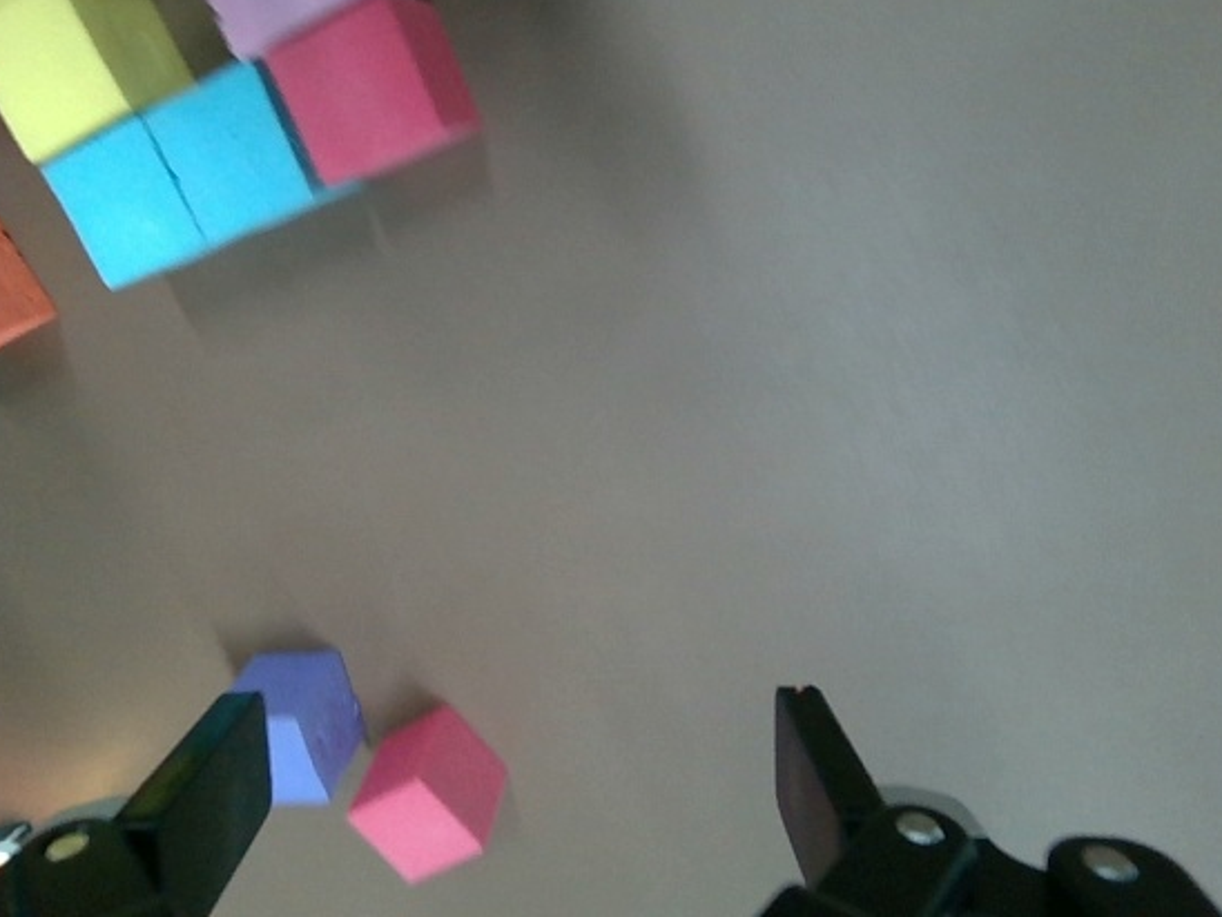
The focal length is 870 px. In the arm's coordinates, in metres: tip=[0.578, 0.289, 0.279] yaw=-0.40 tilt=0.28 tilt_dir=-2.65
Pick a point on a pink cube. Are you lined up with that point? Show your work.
Pink cube: at (429, 788)
Going straight down, the gripper lands at: (651, 323)
Offset right in the image ≈ -0.112 m
Offset up in the image ≈ -0.254 m
Image right, in the arm's axes = (cos(yaw), sin(yaw)) = (cos(-0.40), sin(-0.40)) = (0.921, -0.389)
Image up, in the arm's axes = (-sin(yaw), cos(yaw)) = (0.389, 0.921)
Move = offset right · image right + offset up · image up = -0.112 · (0.921, -0.389) + (-0.254) · (0.389, 0.921) = (-0.202, -0.190) m
Target = tip + move = (0.578, 0.289) + (-0.202, -0.190) = (0.376, 0.099) m
Distance to move = √((-0.202)² + (-0.190)²) = 0.277 m
Lined up (within 0.02 m)? 0.277 ≥ 0.02, so no
